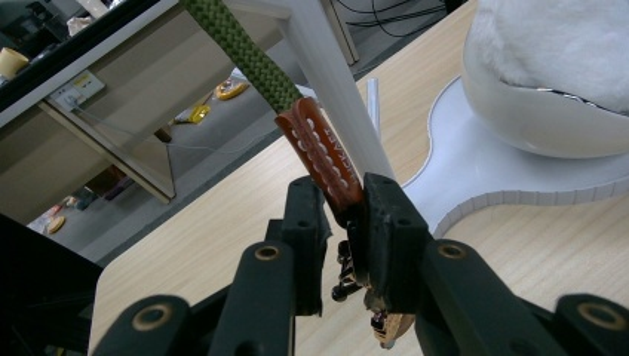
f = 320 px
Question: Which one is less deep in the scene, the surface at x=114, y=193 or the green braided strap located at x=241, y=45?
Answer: The green braided strap located at x=241, y=45

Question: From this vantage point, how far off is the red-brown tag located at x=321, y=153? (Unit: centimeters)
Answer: 8.3 centimeters

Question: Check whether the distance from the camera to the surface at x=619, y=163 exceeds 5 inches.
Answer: Yes

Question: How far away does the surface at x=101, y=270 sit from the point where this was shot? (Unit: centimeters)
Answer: 109.5 centimeters

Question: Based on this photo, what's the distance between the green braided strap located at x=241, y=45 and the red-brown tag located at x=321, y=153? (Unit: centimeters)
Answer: 3.7 centimeters

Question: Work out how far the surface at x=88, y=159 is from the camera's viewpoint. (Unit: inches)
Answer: 54.6 inches

